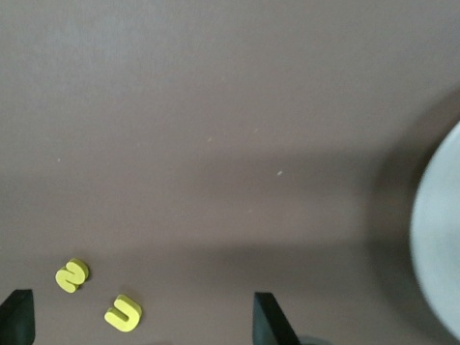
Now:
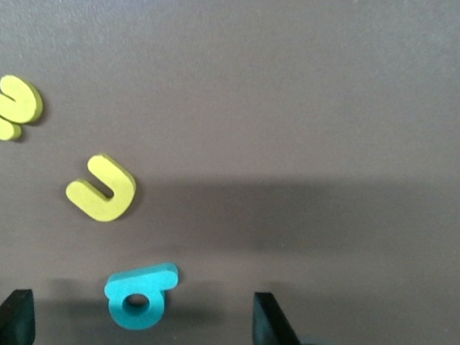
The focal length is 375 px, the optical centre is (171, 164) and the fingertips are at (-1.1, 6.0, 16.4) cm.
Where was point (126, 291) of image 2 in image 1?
out of view
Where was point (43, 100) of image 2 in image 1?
[89, 269]
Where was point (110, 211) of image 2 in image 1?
[128, 326]
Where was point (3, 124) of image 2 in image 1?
[69, 285]
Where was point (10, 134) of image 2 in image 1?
[73, 290]
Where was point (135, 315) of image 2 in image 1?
out of view
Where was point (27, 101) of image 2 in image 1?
[80, 274]
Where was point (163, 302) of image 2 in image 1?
out of view
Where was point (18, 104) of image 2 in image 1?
[76, 275]
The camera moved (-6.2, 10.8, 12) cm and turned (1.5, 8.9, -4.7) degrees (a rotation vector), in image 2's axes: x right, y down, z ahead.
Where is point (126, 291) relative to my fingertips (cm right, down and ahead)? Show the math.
In image 1: out of view, so can't triangulate
Depth ≈ 16.0 cm
Right of the camera = (x - centre x) × depth / focal length = (126 - 171) × 16.0 / 375 = -1.9 cm
Down from the camera = (y - centre y) × depth / focal length = (291 - 164) × 16.0 / 375 = 5.4 cm
From the fingertips = (right, down, depth) - fingertips = (-1.9, 5.4, 16.0) - (-1.1, 6.0, 16.4) = (-0.8, -0.6, -0.4) cm
Is that point where the fingertips would close? yes
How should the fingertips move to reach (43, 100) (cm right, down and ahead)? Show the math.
In image 1: (89, 269)
Lens distortion: small
With the camera's turn undone = (89, 269) rotated by (-1.5, -8.9, 4.7) degrees = (15, 275)
Disparity in y = 275 - 100 = 175 px
Pixels from centre = 275 - 164 = 111 px
Depth = (focal length × move down - pixels from centre × move ahead) / disparity = (375 × 10.8 - 111 × 12) / 175 = (4050 - 1332) / 175 = 2718 / 175 = 15.5 cm
Right of the camera = (x - centre x) × depth / focal length = (43 - 171) × 15.5 / 375 = -5.3 cm
Down from the camera = (y - centre y) × depth / focal length = (100 - 164) × 15.5 / 375 = -2.6 cm
From the fingertips = (right, down, depth) - fingertips = (-5.3, -2.6, 15.5) - (-1.1, 6.0, 16.4) = (-4.2, -8.6, -0.9) cm
Is that point where the fingertips would close? no
